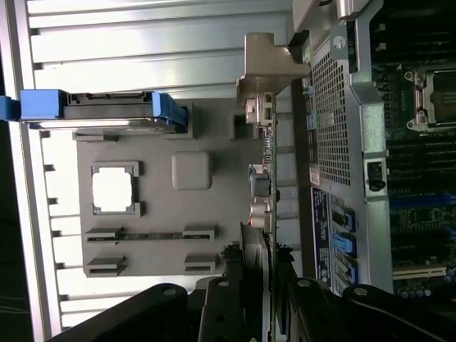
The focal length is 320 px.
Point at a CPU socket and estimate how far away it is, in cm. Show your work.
Location: (450, 93)
Endpoints: (447, 65), (451, 129)
Span in pixels = √((451 − 447)² + (129 − 65)²) = 64 px
Real span ≈ 7.2 cm
Depth = focal length × real span / span in pixels = 320 × 7.2 / 64 = 36.0 cm
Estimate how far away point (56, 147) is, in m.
0.382
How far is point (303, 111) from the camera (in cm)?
36.4
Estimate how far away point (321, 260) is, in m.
0.375
